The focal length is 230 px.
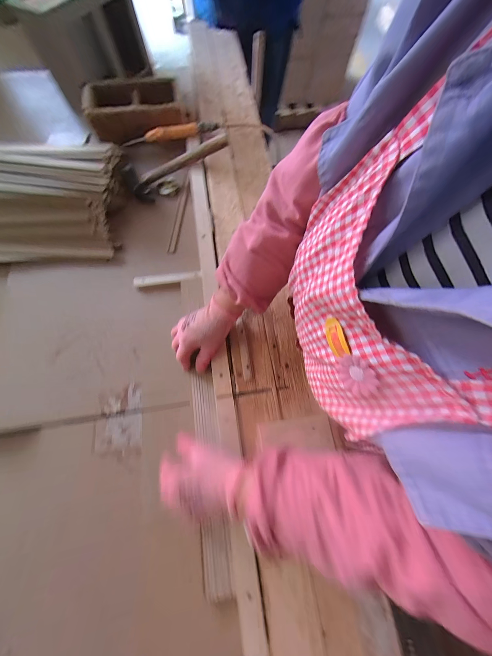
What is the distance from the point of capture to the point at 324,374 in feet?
0.848

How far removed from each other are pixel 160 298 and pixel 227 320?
0.676ft

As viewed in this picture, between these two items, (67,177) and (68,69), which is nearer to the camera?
(67,177)

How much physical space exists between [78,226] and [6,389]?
1.182ft

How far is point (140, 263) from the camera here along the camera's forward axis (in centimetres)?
52.4

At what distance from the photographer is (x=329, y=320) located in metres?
0.220

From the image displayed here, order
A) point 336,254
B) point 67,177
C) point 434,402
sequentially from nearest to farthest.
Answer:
point 434,402 < point 336,254 < point 67,177

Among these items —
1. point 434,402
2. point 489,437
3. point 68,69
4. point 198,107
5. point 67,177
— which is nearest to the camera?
point 489,437

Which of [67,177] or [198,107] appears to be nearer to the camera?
[67,177]

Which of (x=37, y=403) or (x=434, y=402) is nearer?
(x=434, y=402)

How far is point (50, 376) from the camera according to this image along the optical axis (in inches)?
17.34

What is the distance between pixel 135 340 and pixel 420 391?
0.469 m

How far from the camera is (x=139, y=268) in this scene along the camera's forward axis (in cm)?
51.6

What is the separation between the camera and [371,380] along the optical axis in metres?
0.194

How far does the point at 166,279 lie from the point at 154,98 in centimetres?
56.1

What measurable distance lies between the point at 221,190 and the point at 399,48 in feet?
1.494

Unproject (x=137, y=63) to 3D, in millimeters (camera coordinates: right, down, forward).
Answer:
(-331, -808, 709)

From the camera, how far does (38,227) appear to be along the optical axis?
51.0 cm

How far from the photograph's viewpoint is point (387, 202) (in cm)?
17.8

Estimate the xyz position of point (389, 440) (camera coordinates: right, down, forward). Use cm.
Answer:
(11.4, 9.0, 18.4)

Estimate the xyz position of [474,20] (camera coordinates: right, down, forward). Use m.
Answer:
(0.133, -0.179, 0.135)

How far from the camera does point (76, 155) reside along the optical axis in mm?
501

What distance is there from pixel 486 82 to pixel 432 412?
0.187 meters
